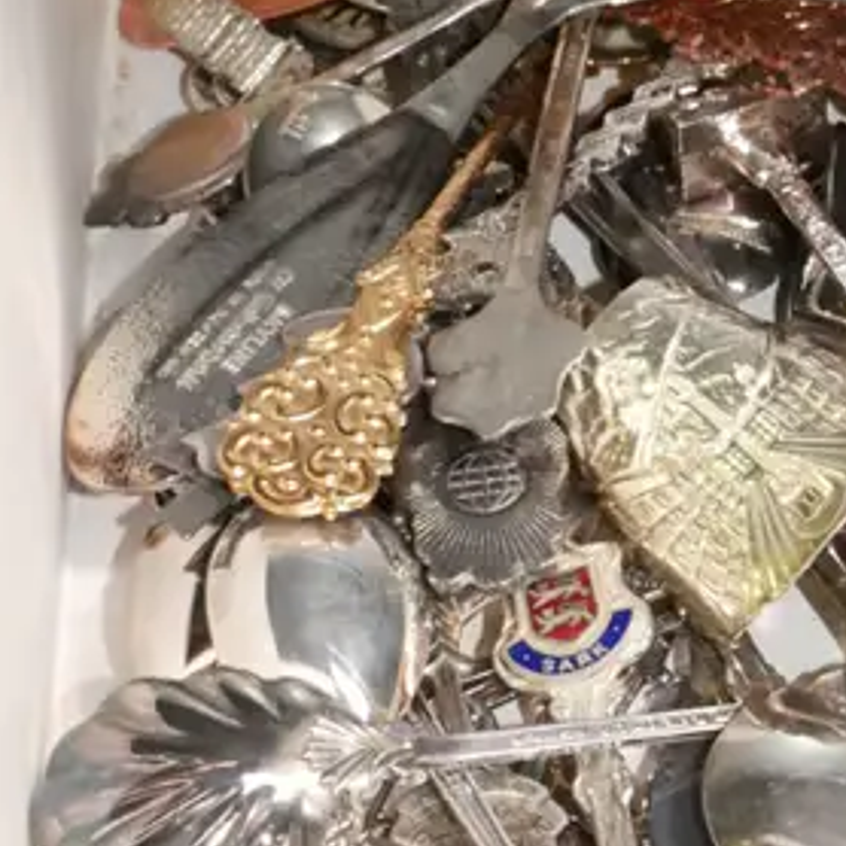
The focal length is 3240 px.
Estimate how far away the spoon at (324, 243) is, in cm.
40.5
